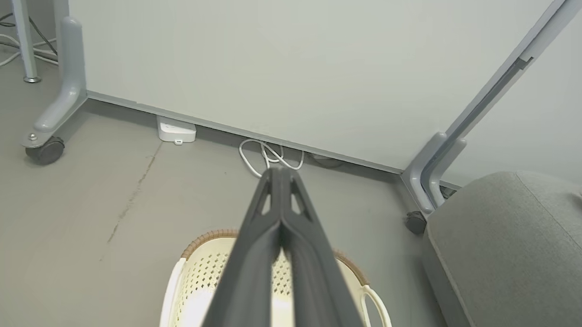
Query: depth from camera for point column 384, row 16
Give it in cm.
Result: That's 60.5 cm.
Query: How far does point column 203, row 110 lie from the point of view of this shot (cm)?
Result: I'd say 73.0 cm.
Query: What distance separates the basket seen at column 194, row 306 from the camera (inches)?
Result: Roughly 18.8 in.
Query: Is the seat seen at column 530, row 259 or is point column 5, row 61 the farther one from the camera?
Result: Point column 5, row 61 is further.
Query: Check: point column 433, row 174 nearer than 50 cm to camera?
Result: No.
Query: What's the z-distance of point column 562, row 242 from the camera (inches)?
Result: The camera is 17.2 in from point column 562, row 242.
